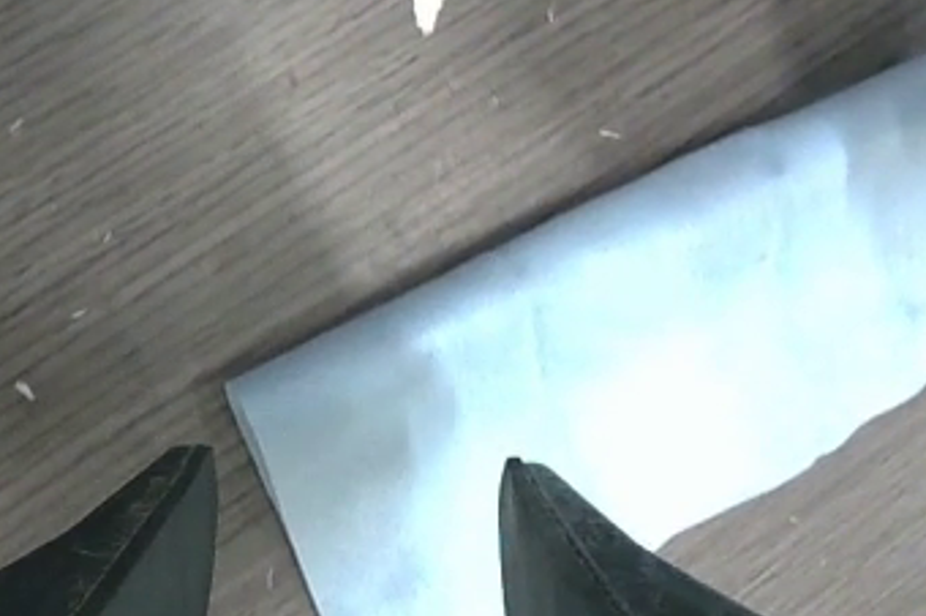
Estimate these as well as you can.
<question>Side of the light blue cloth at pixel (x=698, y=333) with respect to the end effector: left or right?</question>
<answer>right</answer>
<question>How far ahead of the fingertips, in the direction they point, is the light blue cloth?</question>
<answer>~3.8 cm</answer>
